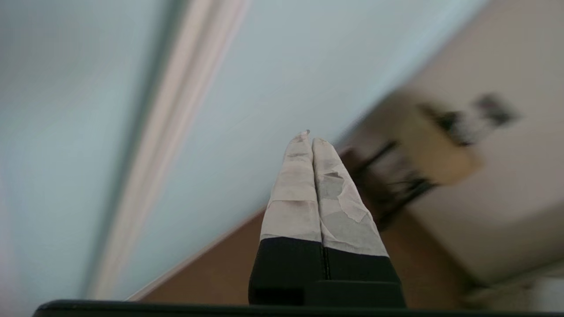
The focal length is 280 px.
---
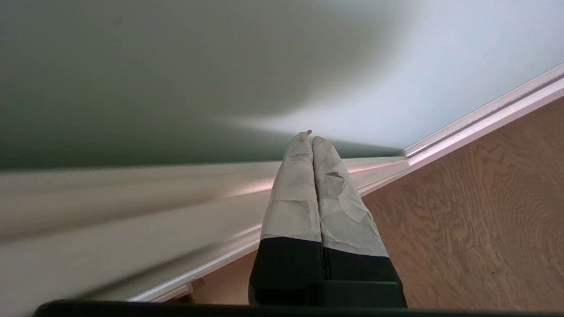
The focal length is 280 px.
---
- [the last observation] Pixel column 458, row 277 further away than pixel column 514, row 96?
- yes
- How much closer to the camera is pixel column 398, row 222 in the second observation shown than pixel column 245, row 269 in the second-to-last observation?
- 30.5 centimetres
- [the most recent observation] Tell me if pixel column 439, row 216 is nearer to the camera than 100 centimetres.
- yes
